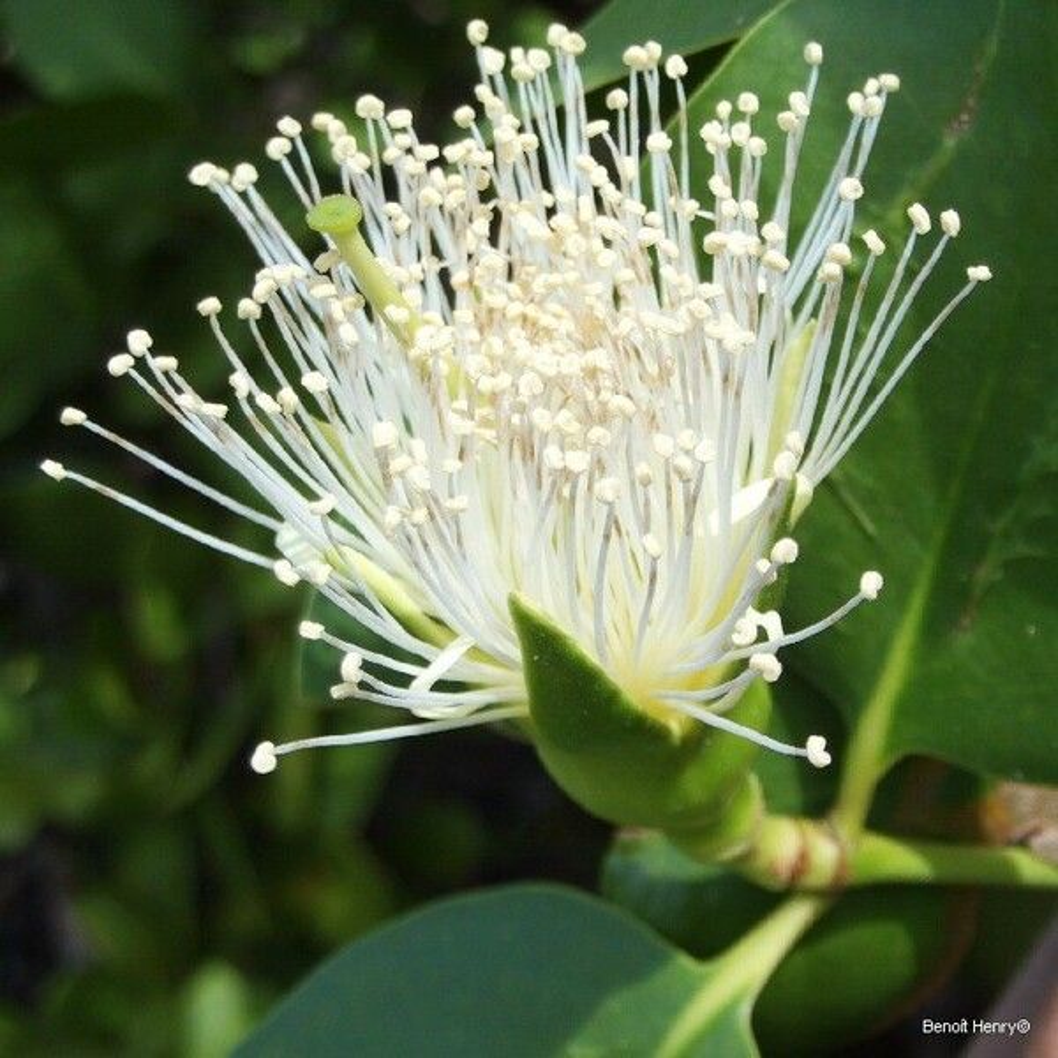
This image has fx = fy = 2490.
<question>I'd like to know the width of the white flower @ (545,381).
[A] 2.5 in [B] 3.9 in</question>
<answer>A</answer>
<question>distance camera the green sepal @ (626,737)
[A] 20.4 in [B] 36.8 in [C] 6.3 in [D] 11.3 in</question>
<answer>C</answer>
